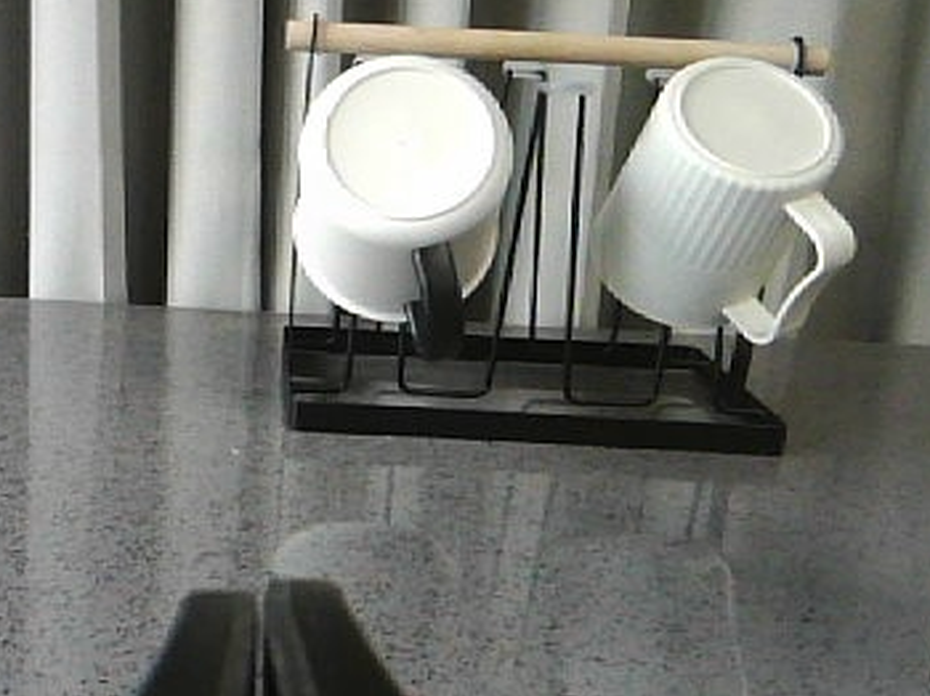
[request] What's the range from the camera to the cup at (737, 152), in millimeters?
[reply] 526 millimeters
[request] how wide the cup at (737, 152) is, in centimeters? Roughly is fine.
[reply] 10 centimeters
